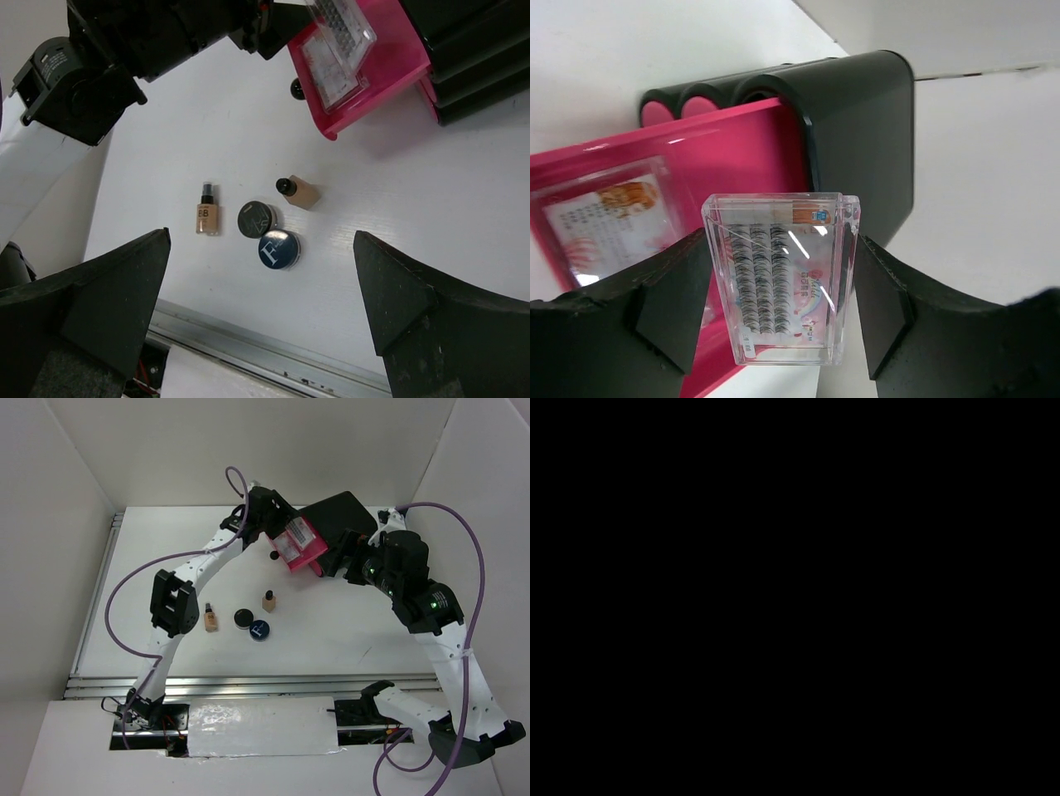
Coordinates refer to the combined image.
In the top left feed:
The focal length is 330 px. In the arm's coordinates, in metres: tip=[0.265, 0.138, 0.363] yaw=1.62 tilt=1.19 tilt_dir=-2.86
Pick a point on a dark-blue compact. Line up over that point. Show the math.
Dark-blue compact: at (278, 249)
Spot straight below the gripper: (399, 268)
Gap right in the picture ~ -0.170 m
Gap up in the picture ~ 0.031 m
Picture right, in the arm's axes = (cos(yaw), sin(yaw)) = (cos(1.62), sin(1.62)) = (-0.049, 0.999)
Picture up, in the arm's axes = (-sin(yaw), cos(yaw)) = (-0.999, -0.049)
Move = gap right * picture right + gap up * picture up = -0.170 * (-0.049, 0.999) + 0.031 * (-0.999, -0.049) = (-0.023, -0.171) m
Goal = tip + move = (0.265, 0.138) + (-0.023, -0.171) = (0.242, -0.033) m
Distance to move = sqrt((-0.023)**2 + (-0.171)**2) = 0.173 m
Lined up to begin with (within 0.02 m)? 0.173 >= 0.02, so no
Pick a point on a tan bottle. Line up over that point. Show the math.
Tan bottle: at (207, 217)
Spot straight below the gripper: (399, 268)
Gap right in the picture ~ -0.309 m
Gap up in the picture ~ 0.093 m
Picture right, in the arm's axes = (cos(yaw), sin(yaw)) = (cos(1.62), sin(1.62)) = (-0.049, 0.999)
Picture up, in the arm's axes = (-sin(yaw), cos(yaw)) = (-0.999, -0.049)
Move = gap right * picture right + gap up * picture up = -0.309 * (-0.049, 0.999) + 0.093 * (-0.999, -0.049) = (-0.078, -0.313) m
Goal = tip + move = (0.265, 0.138) + (-0.078, -0.313) = (0.187, -0.175) m
Distance to move = sqrt((-0.078)**2 + (-0.313)**2) = 0.323 m
Lined up to begin with (within 0.02 m)? 0.323 >= 0.02, so no
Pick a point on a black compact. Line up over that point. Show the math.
Black compact: at (256, 219)
Spot straight below the gripper: (399, 268)
Gap right in the picture ~ -0.209 m
Gap up in the picture ~ 0.081 m
Picture right, in the arm's axes = (cos(yaw), sin(yaw)) = (cos(1.62), sin(1.62)) = (-0.049, 0.999)
Picture up, in the arm's axes = (-sin(yaw), cos(yaw)) = (-0.999, -0.049)
Move = gap right * picture right + gap up * picture up = -0.209 * (-0.049, 0.999) + 0.081 * (-0.999, -0.049) = (-0.071, -0.213) m
Goal = tip + move = (0.265, 0.138) + (-0.071, -0.213) = (0.194, -0.075) m
Distance to move = sqrt((-0.071)**2 + (-0.213)**2) = 0.225 m
Lined up to begin with (within 0.02 m)? 0.225 >= 0.02, so no
